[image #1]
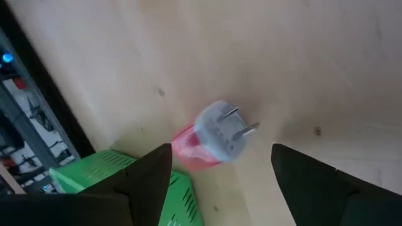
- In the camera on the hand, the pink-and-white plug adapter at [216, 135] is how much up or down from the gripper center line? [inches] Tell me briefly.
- That's 0.4 inches up, gripper frame.
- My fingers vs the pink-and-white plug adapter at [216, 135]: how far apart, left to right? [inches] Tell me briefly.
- Looks like 0.1 inches left.
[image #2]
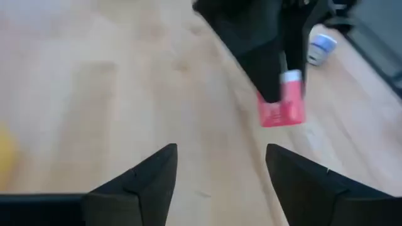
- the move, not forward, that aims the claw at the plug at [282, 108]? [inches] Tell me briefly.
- Jog 1.6 inches right and 0.6 inches up.
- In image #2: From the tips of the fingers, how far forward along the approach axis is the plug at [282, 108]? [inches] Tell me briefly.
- That'd be 1.0 inches.
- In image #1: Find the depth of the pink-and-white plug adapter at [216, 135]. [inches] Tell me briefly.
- 4.1 inches, roughly.
